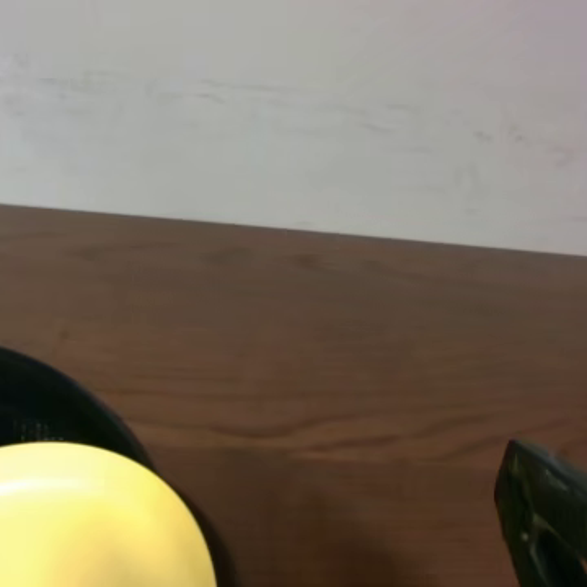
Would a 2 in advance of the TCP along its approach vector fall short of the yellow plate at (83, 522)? Yes
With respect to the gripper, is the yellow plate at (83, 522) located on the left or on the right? left
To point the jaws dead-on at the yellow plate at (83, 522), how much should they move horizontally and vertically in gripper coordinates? Left by 2.8 in, down by 5.3 in
